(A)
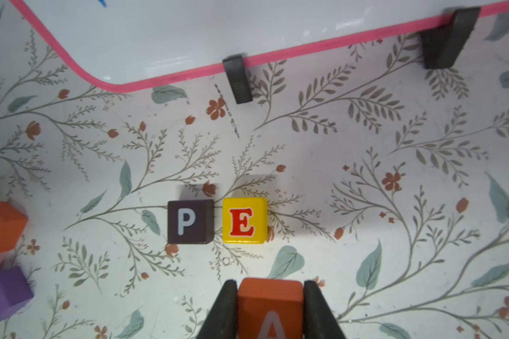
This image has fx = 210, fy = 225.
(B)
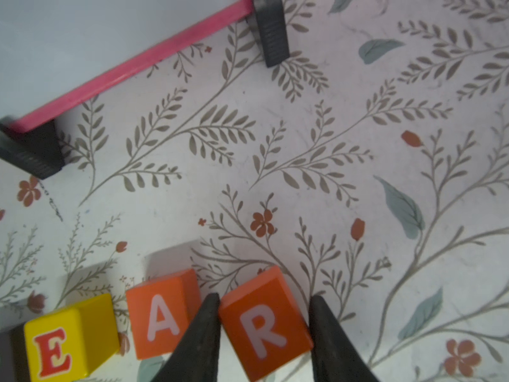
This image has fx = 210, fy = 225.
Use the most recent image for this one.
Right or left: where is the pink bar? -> Left
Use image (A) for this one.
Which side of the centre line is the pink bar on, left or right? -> Right
